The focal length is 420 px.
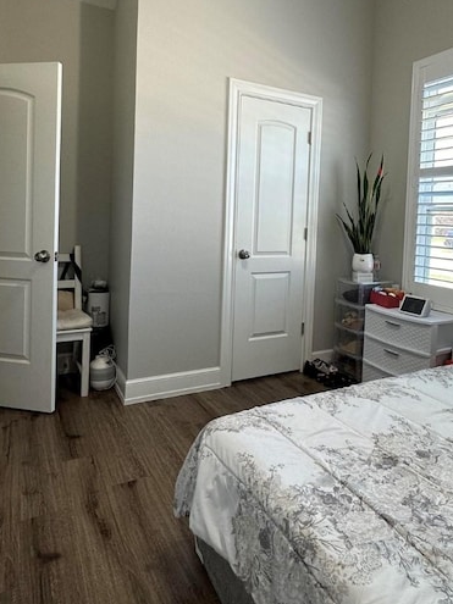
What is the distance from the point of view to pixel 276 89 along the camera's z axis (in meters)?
2.75

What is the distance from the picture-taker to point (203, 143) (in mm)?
2604

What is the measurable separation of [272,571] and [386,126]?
3.03 meters

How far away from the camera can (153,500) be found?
194 centimetres

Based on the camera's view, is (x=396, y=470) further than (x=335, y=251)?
No

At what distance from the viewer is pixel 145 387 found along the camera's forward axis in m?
2.79

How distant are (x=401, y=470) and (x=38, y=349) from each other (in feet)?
6.98

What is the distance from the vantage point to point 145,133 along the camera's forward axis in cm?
243

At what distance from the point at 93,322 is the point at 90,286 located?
15.7 inches

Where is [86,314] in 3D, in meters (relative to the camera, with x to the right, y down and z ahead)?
(-0.99, 0.05, 3.07)

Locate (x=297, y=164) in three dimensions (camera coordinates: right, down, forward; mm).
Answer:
(535, -1054, 2965)

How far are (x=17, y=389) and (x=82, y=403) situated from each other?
38 cm

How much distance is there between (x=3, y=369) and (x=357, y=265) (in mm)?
2434

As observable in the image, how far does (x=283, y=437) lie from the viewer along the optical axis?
1.28 metres

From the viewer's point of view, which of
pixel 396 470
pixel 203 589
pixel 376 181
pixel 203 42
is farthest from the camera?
pixel 376 181

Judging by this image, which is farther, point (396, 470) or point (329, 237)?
point (329, 237)

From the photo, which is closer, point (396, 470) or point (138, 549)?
point (396, 470)

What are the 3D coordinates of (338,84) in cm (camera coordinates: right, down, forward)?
(89, -172, 299)

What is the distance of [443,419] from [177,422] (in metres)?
1.55

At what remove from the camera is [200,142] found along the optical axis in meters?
2.59

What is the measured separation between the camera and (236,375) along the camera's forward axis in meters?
3.09

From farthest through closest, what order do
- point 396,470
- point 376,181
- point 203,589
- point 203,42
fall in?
point 376,181 → point 203,42 → point 203,589 → point 396,470

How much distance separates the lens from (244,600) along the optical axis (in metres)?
1.28
